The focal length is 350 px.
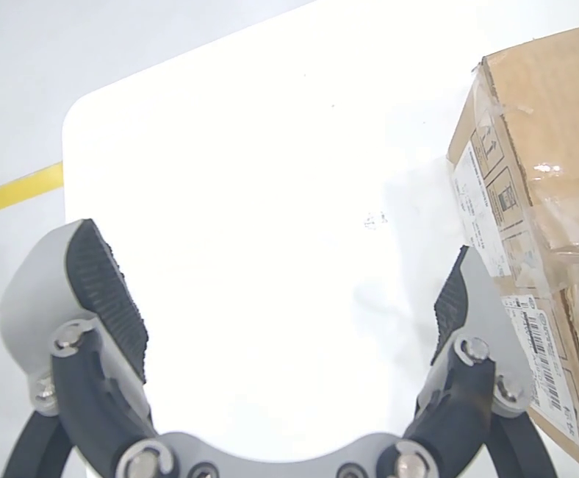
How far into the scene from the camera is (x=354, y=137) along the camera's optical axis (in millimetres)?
384

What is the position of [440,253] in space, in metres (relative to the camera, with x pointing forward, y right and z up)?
(0.348, 0.149, -0.014)

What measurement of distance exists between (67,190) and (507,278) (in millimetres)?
538

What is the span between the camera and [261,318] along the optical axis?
0.39 meters

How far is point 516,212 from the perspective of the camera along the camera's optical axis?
0.20 meters

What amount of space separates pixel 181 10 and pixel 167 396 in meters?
1.31

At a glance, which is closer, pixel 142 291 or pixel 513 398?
pixel 513 398

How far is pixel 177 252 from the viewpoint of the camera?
1.400 feet

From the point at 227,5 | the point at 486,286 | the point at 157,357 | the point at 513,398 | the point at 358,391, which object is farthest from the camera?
the point at 227,5

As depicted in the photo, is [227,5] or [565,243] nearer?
[565,243]

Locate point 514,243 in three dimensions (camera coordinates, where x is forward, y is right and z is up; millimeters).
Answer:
(218, 140, -3)

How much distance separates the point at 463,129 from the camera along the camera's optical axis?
0.26m

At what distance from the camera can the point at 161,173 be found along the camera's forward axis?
447mm

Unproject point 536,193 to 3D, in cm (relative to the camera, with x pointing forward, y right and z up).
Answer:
(18.5, 13.1, 2.4)

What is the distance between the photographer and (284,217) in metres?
0.40

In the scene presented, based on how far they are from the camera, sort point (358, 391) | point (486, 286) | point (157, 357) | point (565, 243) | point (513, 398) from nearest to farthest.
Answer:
point (513, 398) → point (486, 286) → point (565, 243) → point (358, 391) → point (157, 357)

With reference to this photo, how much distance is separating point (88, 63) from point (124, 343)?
158.1cm

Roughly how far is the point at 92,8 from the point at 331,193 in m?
1.55

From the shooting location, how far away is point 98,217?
0.47 meters

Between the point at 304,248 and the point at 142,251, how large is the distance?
0.688ft

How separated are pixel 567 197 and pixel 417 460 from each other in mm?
181

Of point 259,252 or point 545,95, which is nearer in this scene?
point 545,95

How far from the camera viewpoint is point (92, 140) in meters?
0.49
